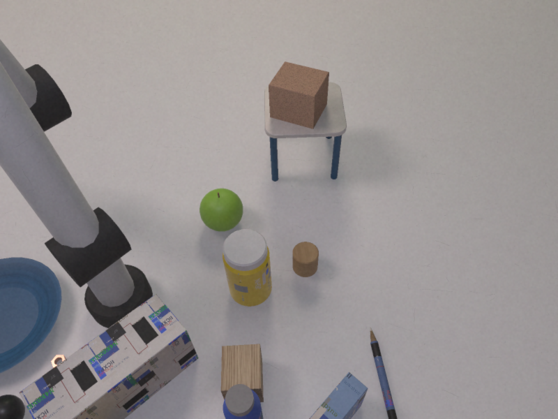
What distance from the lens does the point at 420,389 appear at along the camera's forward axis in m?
0.601

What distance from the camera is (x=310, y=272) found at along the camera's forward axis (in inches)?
27.35

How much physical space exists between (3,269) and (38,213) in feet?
0.870

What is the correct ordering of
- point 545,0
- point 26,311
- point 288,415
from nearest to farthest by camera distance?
point 288,415 < point 26,311 < point 545,0

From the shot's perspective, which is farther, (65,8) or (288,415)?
(65,8)

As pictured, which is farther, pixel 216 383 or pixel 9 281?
pixel 9 281

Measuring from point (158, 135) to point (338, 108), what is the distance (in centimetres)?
35.1

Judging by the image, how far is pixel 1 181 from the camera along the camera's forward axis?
835 mm

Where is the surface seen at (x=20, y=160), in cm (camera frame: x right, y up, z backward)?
(-24.7, 4.7, -45.5)

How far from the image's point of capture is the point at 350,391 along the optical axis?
533 millimetres

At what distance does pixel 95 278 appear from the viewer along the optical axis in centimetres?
58.3

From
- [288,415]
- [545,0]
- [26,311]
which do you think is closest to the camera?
[288,415]

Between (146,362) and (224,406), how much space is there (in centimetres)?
10.1

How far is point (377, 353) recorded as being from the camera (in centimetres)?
62.0

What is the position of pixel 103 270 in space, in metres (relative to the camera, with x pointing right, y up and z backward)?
(-0.213, -0.074, -0.578)

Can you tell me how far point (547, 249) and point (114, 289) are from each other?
2.075 feet

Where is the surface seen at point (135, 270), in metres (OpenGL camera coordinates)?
(-0.204, -0.087, -0.677)

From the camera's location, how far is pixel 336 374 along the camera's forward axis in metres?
0.615

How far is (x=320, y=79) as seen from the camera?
2.310ft

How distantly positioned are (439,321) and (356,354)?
0.417 feet

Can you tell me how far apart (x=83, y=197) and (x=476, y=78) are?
0.812m

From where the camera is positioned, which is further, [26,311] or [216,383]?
[26,311]

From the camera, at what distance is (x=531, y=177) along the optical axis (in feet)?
2.667
